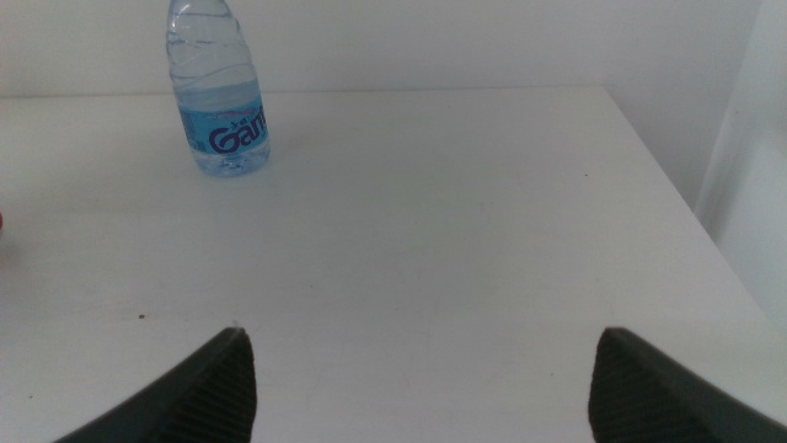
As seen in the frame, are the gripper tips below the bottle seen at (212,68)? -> yes
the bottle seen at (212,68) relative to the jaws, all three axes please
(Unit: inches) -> left by 5.7; up by 1.3; forward by 13.3
